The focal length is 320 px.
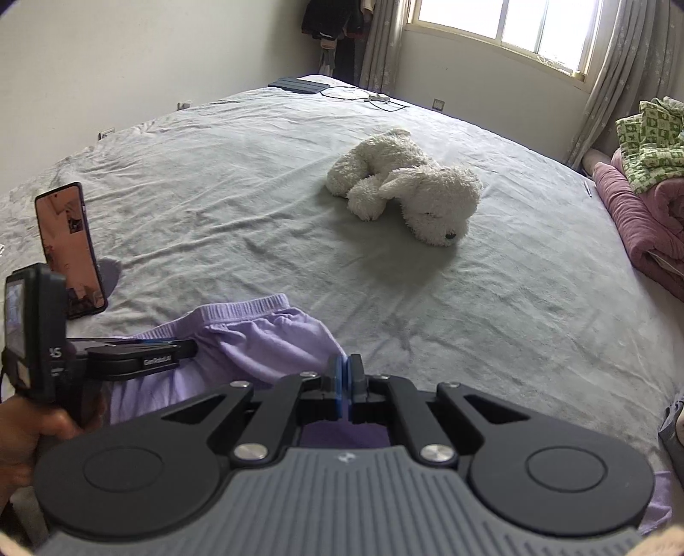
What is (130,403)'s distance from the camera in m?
0.238

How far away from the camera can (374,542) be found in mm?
36

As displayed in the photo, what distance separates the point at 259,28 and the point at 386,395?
2313 mm

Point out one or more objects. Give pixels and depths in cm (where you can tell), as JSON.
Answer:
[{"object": "green patterned garment", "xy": [646, 171]}, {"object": "white plush dog", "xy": [411, 188], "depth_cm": 45.1}, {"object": "purple garment", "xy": [265, 342], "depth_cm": 25.8}]

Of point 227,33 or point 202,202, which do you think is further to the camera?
point 227,33

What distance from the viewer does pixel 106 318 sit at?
0.305 metres

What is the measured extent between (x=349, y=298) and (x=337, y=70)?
2449mm

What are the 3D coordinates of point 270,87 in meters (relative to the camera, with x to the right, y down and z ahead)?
(-0.333, -0.896, 1.224)

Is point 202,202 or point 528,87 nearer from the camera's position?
point 202,202

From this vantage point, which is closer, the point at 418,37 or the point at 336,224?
the point at 336,224

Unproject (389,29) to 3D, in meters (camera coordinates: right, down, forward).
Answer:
(0.335, -1.855, 1.759)

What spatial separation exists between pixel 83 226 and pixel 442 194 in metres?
0.489

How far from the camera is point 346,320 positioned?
0.363 m

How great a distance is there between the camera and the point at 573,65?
4.714 feet

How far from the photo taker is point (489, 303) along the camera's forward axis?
0.412 m

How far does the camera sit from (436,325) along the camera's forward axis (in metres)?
0.375

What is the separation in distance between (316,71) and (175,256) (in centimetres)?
247.3

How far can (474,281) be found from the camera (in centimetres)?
44.2
